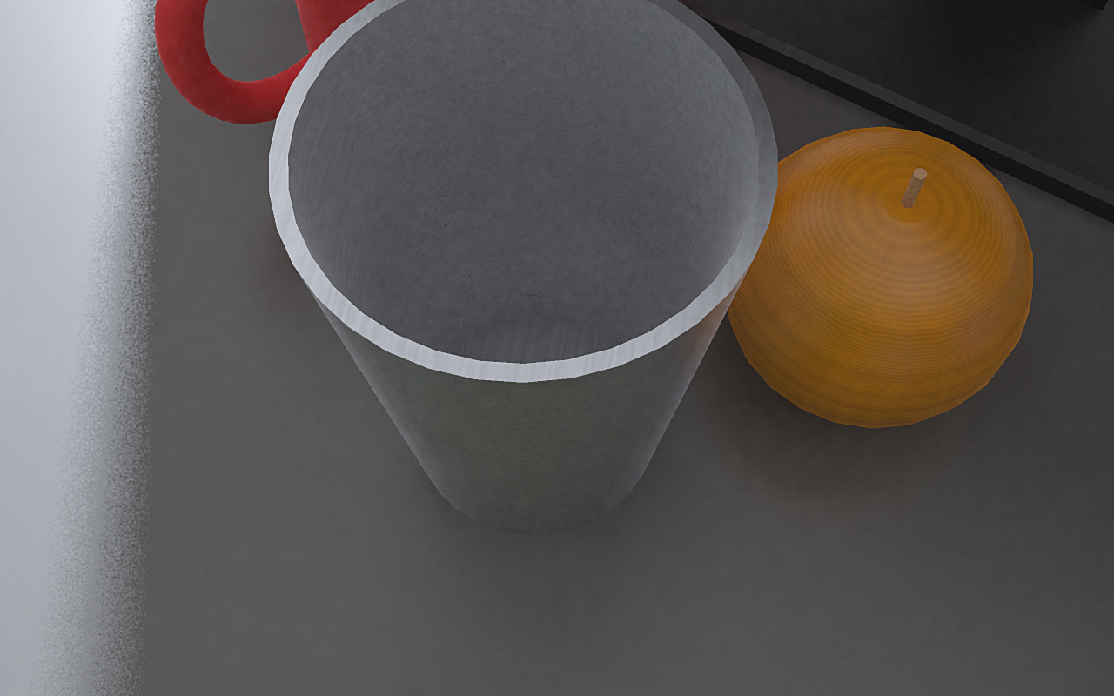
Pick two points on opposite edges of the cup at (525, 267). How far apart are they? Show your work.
True size ~ 6.8 cm
Edge pixels: (295, 267), (748, 267)
Size in the image = 748 - 295 = 453 px
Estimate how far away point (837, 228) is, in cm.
25.2
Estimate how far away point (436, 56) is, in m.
0.23
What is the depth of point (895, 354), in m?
0.25
